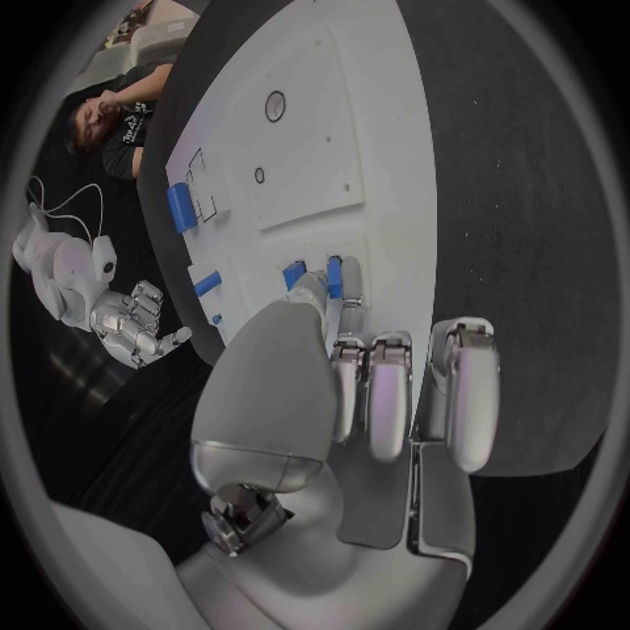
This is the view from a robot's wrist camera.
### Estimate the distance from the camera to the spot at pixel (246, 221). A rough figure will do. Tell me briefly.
Looks like 176 millimeters.

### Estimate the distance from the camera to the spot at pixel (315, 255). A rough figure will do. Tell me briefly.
Looks like 144 millimeters.

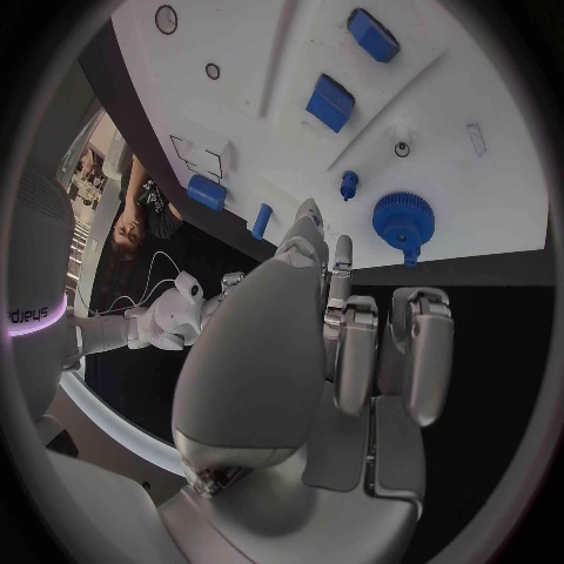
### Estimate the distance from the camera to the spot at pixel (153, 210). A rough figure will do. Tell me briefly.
Looks like 706 millimeters.

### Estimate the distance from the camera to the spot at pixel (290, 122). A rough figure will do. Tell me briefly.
Looks like 91 millimeters.

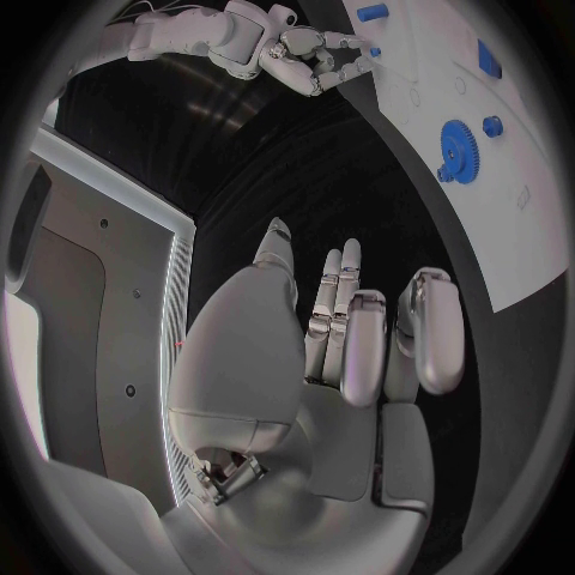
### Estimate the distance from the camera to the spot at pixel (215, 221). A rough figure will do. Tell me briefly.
Looks like 1295 millimeters.

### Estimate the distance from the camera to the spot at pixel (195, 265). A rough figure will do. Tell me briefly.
Looks like 1374 millimeters.

